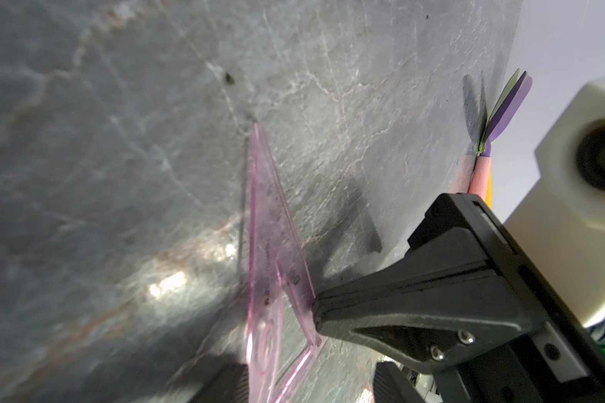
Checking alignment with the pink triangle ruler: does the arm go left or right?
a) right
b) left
b)

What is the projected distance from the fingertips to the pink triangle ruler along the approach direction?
0.020 metres

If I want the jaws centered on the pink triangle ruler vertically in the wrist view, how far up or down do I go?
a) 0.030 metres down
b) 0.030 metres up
b)

